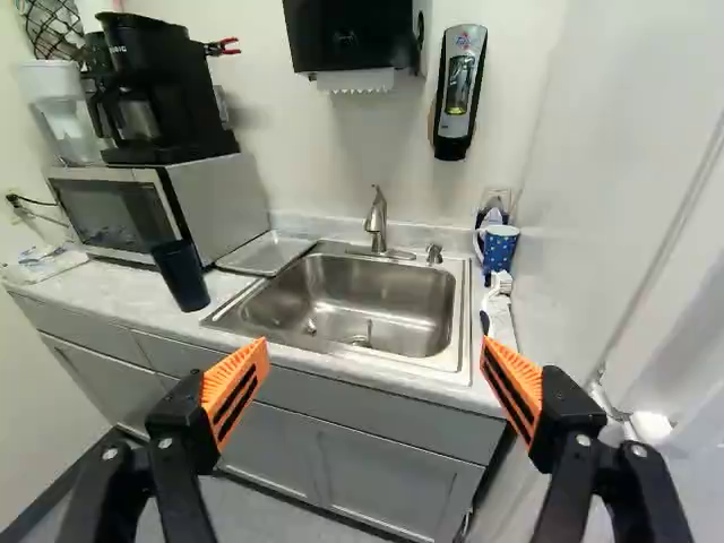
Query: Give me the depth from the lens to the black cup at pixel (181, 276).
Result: 60.7 centimeters
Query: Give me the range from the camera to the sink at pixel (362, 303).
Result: 95.5 centimeters
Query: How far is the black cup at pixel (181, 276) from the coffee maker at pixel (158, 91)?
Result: 50.0 centimeters
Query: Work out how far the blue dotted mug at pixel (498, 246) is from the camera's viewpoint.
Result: 71.9 centimeters
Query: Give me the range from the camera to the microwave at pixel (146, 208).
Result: 69.2 centimeters
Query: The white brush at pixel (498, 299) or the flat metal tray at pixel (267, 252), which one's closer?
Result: the white brush
